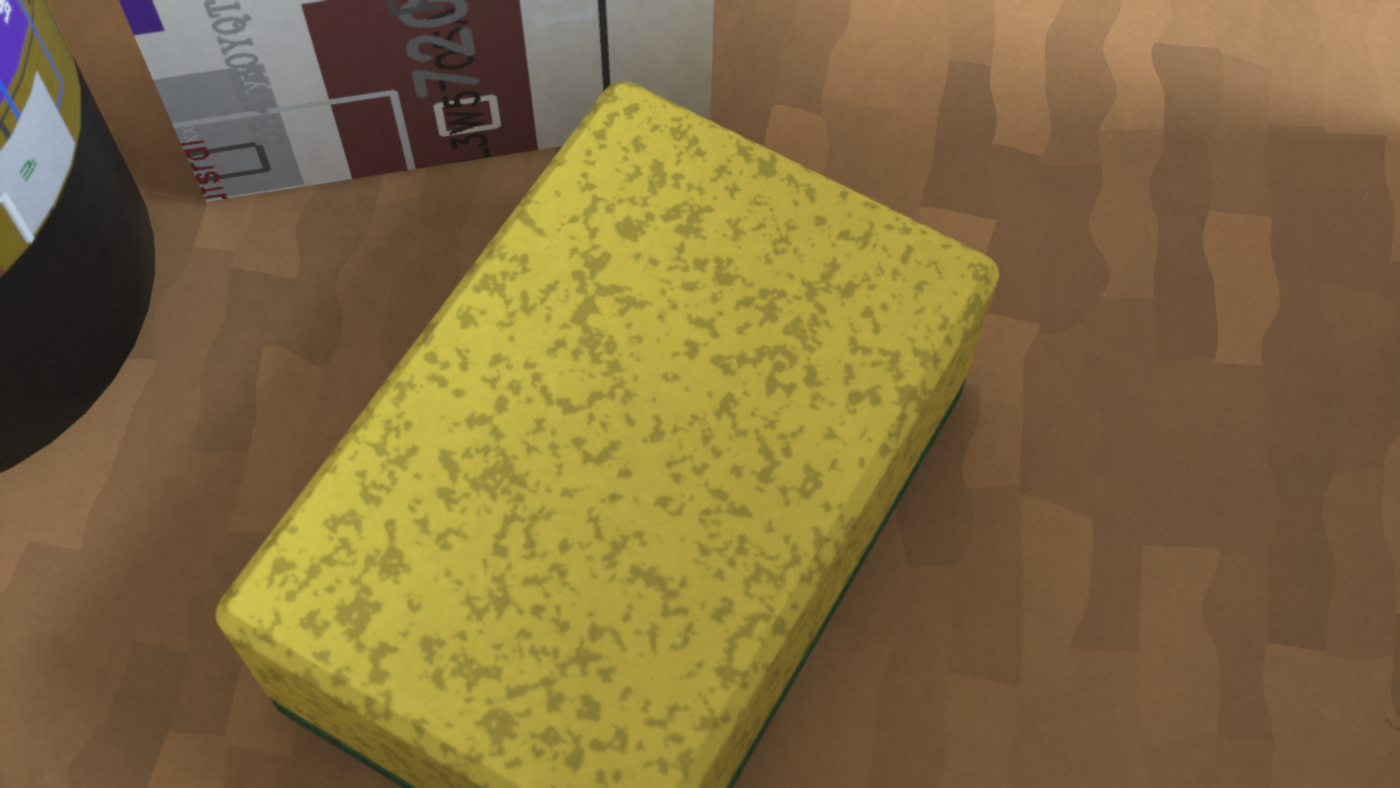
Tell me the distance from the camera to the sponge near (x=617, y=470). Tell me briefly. Around 227 millimetres.
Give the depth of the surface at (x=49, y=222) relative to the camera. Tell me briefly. The depth is 241 millimetres.
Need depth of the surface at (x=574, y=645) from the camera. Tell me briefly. I'd estimate 216 millimetres.
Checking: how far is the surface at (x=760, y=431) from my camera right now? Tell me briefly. It's 229 millimetres away.
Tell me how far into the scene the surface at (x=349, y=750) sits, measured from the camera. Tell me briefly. Close to 243 millimetres.
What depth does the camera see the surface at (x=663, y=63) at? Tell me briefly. The camera is 279 millimetres from the surface at (x=663, y=63).
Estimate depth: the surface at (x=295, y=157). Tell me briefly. Roughly 282 millimetres.
